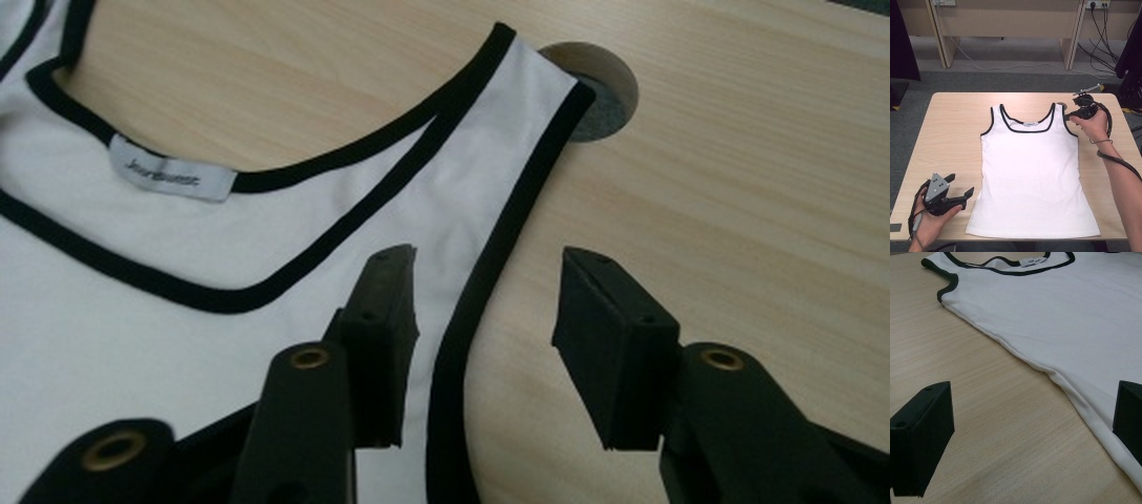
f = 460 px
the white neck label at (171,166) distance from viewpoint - 18.9 centimeters
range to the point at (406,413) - 15.2 centimeters
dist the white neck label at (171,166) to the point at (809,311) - 24.8 centimeters
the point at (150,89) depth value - 20.5 centimeters
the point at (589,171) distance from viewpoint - 17.8 centimeters
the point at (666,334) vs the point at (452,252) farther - the point at (452,252)
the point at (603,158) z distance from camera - 18.0 centimeters
